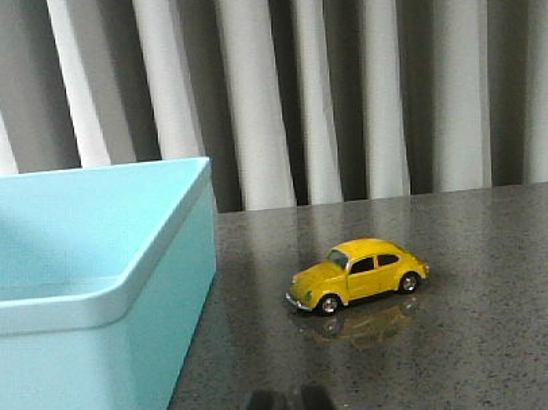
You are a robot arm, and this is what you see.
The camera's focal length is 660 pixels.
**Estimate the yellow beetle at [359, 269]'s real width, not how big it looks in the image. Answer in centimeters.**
4.5 cm

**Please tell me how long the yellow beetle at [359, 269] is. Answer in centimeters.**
10.3 cm

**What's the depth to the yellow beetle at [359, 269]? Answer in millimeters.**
490 mm

